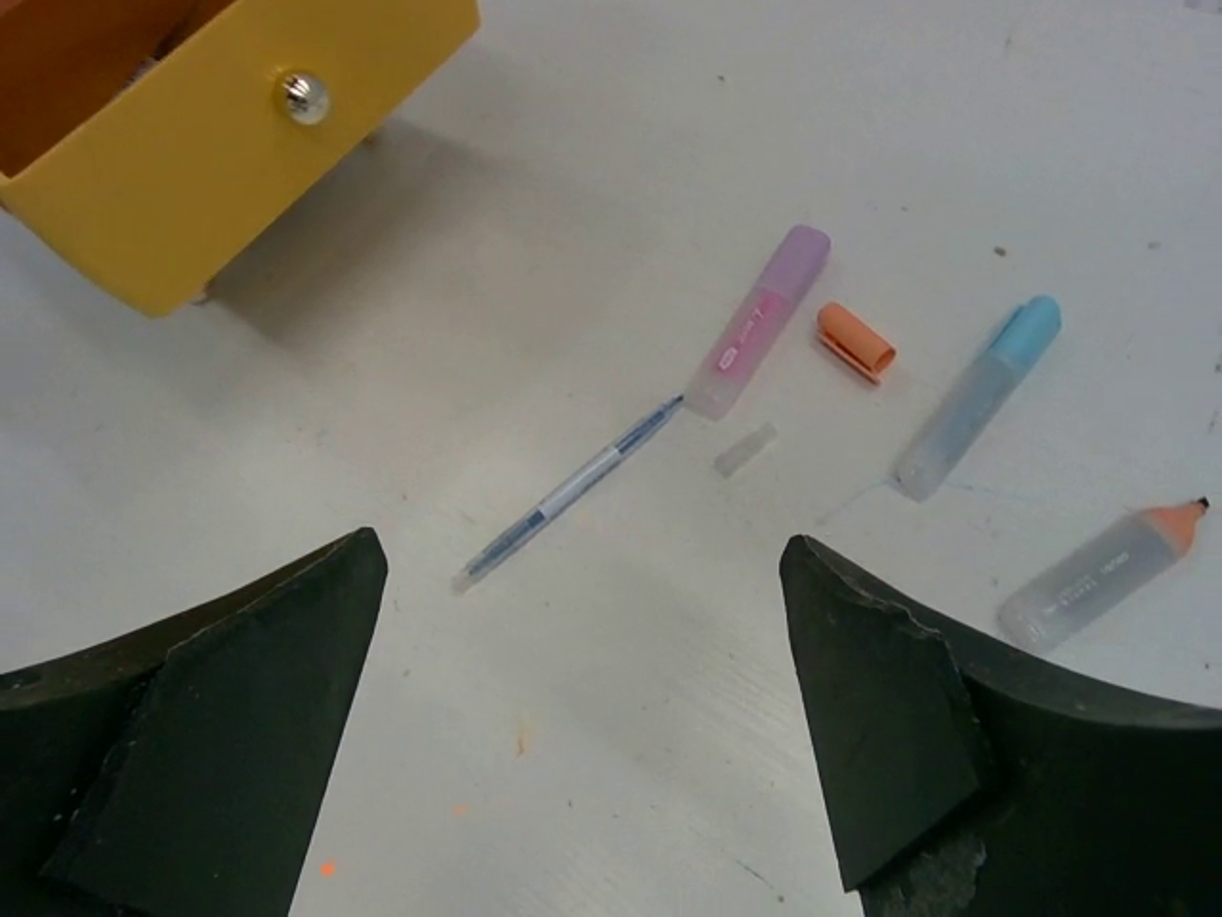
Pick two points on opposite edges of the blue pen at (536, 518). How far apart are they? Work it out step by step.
Actual size ≈ 14.6 cm
Edge pixels: (453, 587), (682, 399)
Size in pixels = √((682 - 453)² + (587 - 399)²) = 296 px
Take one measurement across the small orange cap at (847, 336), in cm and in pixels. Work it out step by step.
Actual size ≈ 4.3 cm
Edge pixels: (818, 313), (887, 368)
Size in pixels = √((887 - 818)² + (368 - 313)²) = 88 px
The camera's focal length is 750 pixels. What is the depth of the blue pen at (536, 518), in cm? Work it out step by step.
Distance = focal length · actual size / size in pixels = 750 · 14.6 / 296 = 37.0 cm
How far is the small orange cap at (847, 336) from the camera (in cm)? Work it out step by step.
Distance = focal length · actual size / size in pixels = 750 · 4.3 / 88 = 36.6 cm
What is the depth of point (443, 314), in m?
0.428
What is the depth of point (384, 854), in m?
0.314
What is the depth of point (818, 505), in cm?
34.8
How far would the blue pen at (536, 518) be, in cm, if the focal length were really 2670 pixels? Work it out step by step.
Distance = focal length · actual size / size in pixels = 2670 · 14.6 / 296 = 131.7 cm
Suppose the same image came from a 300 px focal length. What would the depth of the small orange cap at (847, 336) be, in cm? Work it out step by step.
Distance = focal length · actual size / size in pixels = 300 · 4.3 / 88 = 14.7 cm
